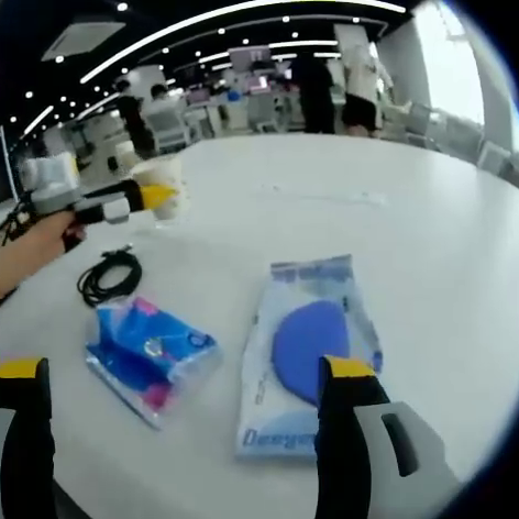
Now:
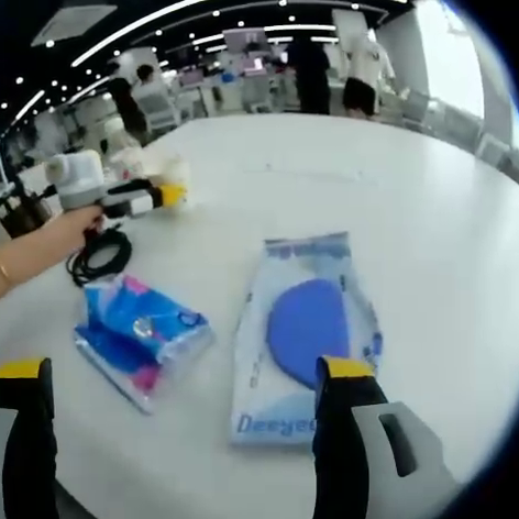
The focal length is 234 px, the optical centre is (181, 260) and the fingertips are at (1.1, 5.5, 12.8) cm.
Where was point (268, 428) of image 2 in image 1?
[272, 442]
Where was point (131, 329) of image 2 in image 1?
[142, 349]
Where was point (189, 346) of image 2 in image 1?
[199, 366]
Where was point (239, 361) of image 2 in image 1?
[245, 379]
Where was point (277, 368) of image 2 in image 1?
[281, 386]
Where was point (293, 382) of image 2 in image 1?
[295, 398]
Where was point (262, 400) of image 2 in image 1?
[267, 416]
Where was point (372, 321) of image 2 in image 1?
[373, 340]
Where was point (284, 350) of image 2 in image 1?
[288, 369]
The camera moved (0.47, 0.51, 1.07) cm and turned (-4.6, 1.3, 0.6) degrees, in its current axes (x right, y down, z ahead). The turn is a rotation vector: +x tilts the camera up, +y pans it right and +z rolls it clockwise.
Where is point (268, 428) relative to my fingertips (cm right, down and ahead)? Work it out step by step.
In image 1: (272, 442)
Lens distortion: too large to triangulate
Depth by eye ≈ 11.2 cm
Right of the camera ≈ 5.6 cm
Down from the camera ≈ 10.7 cm
From the fingertips = (right, down, depth) - fingertips = (5.6, 10.7, 11.2) - (1.1, 5.5, 12.8) = (4.5, 5.2, -1.6) cm
Would the fingertips close on that exact spot? no
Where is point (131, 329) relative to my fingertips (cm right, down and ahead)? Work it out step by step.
In image 1: (142, 349)
Lens distortion: small
Without the rotation = (142, 349) rotated by (4.6, -1.3, -0.6) degrees = (138, 329)
Shift in x = 138 - 131 = 7 px, too small to triangulate
Depth by eye ≈ 20.4 cm
Right of the camera ≈ -4.6 cm
Down from the camera ≈ 6.4 cm
From the fingertips = (right, down, depth) - fingertips = (-4.6, 6.4, 20.4) - (1.1, 5.5, 12.8) = (-5.7, 0.9, 7.6) cm
Would the fingertips close on that exact spot? no
